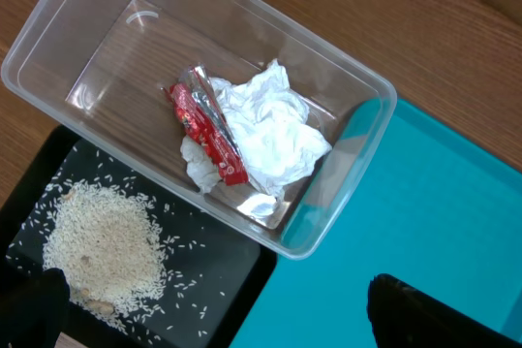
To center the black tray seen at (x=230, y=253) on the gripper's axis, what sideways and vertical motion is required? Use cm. right by 1.2 centimeters / down by 16.8 centimeters
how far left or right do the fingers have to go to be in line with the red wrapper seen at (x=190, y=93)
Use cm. left by 3.1 centimeters
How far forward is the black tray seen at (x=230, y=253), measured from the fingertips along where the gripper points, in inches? 8.5 inches
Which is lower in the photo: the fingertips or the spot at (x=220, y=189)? the fingertips
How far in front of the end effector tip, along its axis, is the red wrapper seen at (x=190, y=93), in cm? 25.6 centimeters
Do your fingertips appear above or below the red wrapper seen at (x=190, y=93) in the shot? below
